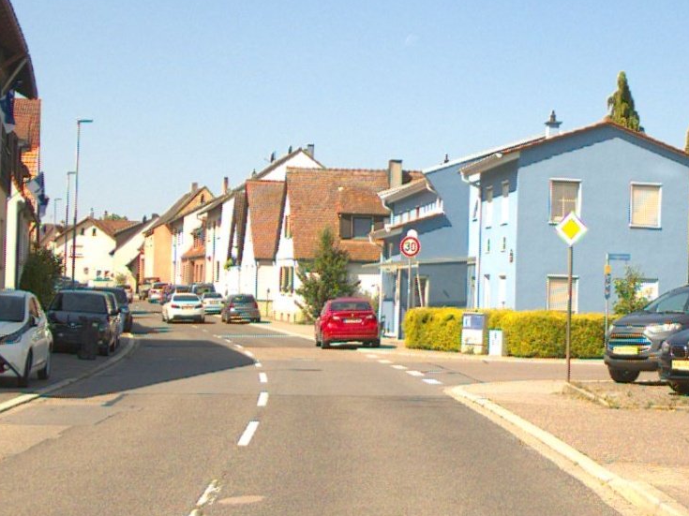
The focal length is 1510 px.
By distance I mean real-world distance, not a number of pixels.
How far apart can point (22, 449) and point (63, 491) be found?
340cm

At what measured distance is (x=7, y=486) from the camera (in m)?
12.2

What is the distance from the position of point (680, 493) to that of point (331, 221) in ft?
222

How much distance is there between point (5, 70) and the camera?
39.2 metres

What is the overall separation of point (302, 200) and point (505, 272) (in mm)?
33411

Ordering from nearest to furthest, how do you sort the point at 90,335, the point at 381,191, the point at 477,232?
the point at 90,335
the point at 477,232
the point at 381,191

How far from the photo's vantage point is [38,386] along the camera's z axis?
80.7ft

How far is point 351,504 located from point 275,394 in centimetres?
1311

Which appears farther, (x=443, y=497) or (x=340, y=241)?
(x=340, y=241)

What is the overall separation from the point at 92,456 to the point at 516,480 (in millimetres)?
4401

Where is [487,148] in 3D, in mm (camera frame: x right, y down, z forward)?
(5273, -3839, 55624)

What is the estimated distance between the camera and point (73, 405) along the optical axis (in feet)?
69.7

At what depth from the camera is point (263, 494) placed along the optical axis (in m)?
11.7

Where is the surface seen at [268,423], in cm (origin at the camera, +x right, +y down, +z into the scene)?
(-91, 189, 1814)

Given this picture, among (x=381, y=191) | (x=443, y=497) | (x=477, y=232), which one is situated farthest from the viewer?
(x=381, y=191)

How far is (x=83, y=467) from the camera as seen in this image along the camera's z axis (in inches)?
540

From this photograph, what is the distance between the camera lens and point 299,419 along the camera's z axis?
1916cm

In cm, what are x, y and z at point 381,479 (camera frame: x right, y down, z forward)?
(31, 175, 1247)

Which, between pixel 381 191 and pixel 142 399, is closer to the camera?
pixel 142 399

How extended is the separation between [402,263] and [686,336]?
111 feet

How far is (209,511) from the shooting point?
10.9 m

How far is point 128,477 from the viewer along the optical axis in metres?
12.9
